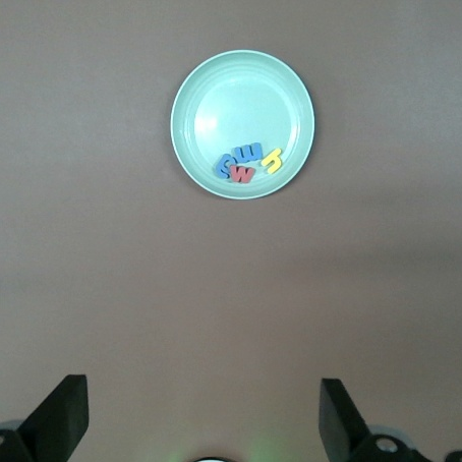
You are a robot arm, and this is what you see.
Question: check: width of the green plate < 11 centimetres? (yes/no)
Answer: No.

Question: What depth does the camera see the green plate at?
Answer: 55.7 centimetres.

